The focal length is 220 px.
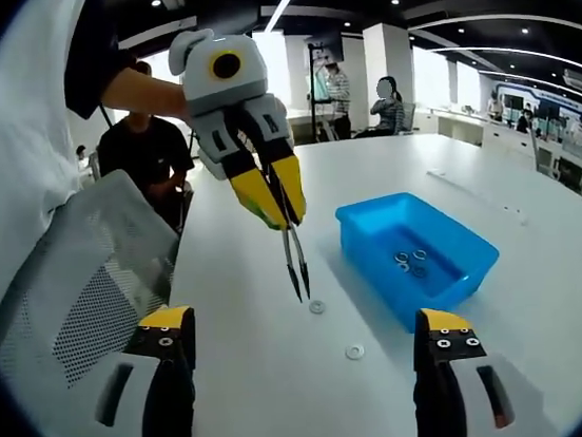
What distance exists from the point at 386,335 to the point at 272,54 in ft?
15.061

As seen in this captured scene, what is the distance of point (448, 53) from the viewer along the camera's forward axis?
3328mm

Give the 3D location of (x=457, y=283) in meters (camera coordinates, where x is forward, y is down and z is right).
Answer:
(0.137, 0.054, 0.132)

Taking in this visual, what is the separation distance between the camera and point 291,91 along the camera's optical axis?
3.801m

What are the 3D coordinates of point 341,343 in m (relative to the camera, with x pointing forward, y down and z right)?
(0.167, 0.108, 0.041)

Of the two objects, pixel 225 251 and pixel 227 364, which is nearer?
pixel 227 364

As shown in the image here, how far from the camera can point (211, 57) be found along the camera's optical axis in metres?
0.133

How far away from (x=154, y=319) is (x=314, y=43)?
7.413ft

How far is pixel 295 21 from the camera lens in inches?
119.71

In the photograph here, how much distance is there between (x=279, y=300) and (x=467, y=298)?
20.4cm

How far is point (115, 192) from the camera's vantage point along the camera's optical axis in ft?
0.826

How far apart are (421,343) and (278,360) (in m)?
0.127

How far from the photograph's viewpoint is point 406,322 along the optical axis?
165mm

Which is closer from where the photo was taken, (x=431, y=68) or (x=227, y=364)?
(x=227, y=364)

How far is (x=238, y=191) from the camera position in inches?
5.79

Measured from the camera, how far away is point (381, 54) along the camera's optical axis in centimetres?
313.3

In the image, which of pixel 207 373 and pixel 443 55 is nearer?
pixel 207 373

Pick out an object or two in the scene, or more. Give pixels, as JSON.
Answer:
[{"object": "tweezers", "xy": [305, 274]}]
